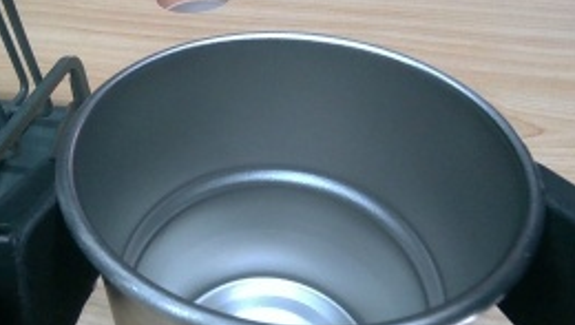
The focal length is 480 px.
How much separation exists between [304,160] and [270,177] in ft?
0.033

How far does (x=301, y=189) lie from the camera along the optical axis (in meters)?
0.127

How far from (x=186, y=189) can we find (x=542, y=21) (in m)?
0.256

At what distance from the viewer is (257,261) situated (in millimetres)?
134

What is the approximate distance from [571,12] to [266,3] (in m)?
0.178

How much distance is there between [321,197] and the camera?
12.7 centimetres

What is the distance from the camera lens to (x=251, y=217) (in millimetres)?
129

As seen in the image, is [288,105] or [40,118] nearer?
[288,105]

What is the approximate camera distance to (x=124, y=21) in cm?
28.5

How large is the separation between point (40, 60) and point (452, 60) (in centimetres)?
22.2

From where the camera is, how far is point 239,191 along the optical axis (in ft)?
0.414

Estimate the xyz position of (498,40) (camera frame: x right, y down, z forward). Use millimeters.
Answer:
(113, -66, 272)

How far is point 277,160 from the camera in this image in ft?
0.411

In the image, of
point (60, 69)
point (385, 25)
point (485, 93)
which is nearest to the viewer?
point (60, 69)

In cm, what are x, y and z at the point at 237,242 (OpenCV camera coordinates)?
(-1.4, 2.2, 13.0)

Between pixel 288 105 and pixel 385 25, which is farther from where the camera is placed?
pixel 385 25

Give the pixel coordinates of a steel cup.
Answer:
(297, 219)

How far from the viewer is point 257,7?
0.973ft
